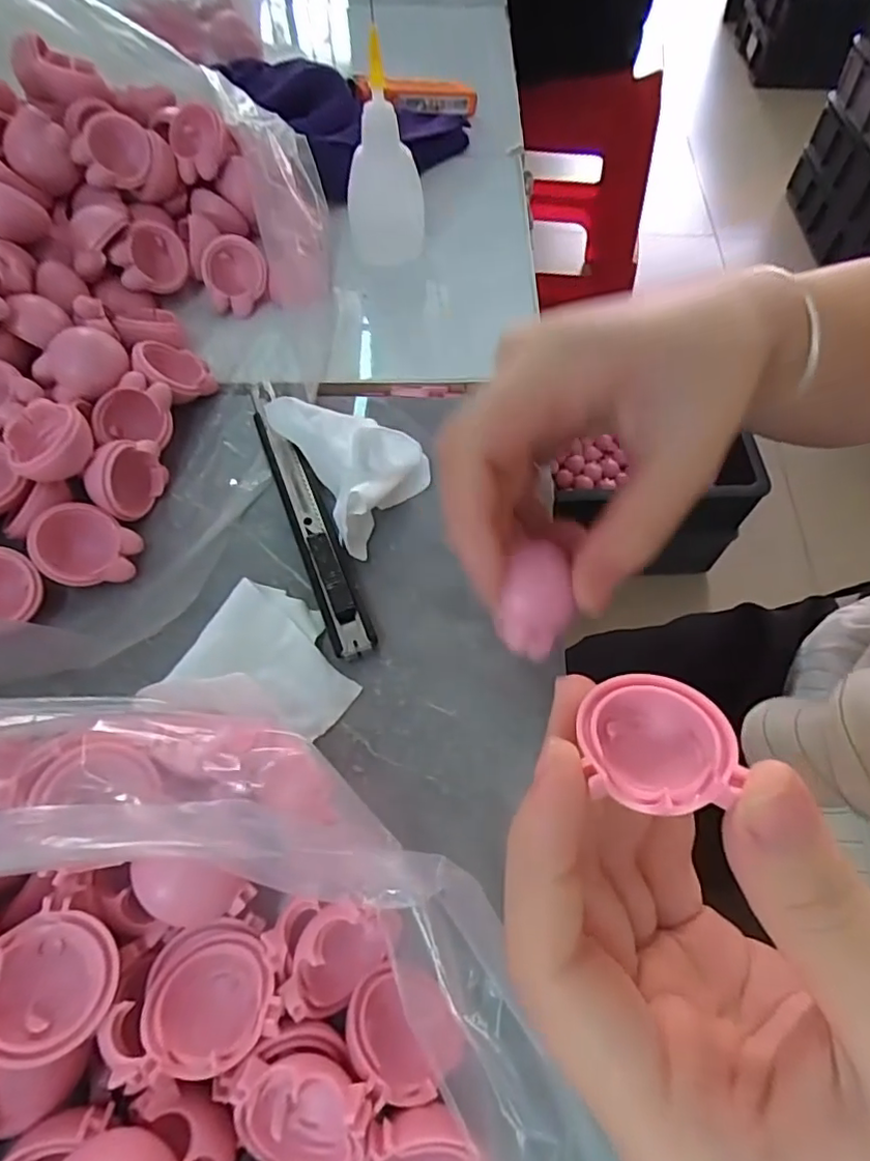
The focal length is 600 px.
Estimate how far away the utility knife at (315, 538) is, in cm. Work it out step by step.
Edge pixels: (255, 386), (361, 656)
Real span parallel to the image plane ≈ 11.3 cm
Apparent span = √((361 - 255)² + (656 - 386)²) = 290 px
Depth = focal length × real span / apparent span = 600 × 11.3 / 290 = 23.4 cm
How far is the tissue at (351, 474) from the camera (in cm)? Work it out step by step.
Edge pixels: (270, 401), (367, 559)
Real span parallel to the image plane ≈ 7.2 cm
Apparent span = √((367 - 270)² + (559 - 401)²) = 185 px
Depth = focal length × real span / apparent span = 600 × 7.2 / 185 = 23.4 cm
